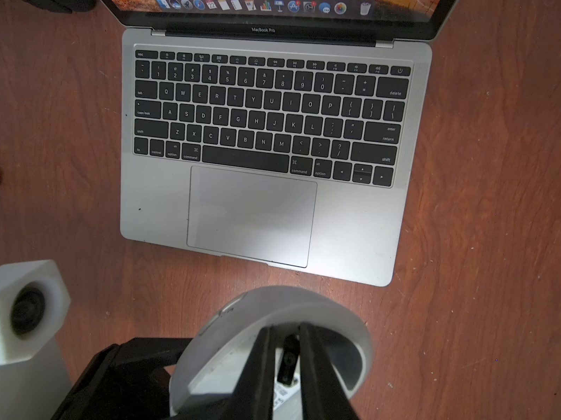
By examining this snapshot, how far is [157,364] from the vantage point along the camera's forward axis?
15.2 centimetres

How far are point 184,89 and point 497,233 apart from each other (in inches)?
13.50

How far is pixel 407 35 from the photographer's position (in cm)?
19.8

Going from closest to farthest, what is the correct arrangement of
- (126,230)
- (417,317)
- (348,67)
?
(348,67) < (417,317) < (126,230)

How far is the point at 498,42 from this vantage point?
7.92 inches

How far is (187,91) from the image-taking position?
0.814 ft

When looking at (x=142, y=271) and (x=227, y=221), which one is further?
(x=142, y=271)

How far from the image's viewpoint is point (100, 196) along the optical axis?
28.8cm

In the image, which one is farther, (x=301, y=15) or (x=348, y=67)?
(x=348, y=67)

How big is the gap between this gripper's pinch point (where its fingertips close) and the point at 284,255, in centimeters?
15.9

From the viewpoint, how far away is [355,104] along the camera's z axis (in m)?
0.222

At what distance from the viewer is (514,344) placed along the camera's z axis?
235 mm

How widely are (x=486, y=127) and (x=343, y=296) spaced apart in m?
0.207

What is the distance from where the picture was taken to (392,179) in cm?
22.7

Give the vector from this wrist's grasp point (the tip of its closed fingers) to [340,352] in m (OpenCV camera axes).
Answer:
(0.024, 0.013, 0.014)

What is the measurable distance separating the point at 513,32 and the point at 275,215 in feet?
0.871

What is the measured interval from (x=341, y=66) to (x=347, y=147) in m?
0.071

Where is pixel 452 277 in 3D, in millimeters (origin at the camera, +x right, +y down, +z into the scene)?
(176, 64, 235)

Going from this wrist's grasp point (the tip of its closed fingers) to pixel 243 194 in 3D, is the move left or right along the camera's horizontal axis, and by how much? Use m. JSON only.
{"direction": "left", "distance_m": 0.043}

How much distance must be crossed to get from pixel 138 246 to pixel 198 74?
196 millimetres

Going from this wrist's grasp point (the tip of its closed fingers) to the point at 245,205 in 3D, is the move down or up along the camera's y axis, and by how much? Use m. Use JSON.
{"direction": "up", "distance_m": 0.054}

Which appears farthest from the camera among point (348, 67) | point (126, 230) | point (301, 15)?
point (126, 230)

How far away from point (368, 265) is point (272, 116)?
0.566ft

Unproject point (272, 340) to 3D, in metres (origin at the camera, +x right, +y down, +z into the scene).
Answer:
(-0.003, 0.043, 0.085)

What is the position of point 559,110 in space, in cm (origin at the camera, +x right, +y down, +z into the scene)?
(25.0, -8.3, 20.1)

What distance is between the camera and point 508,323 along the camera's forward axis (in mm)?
233
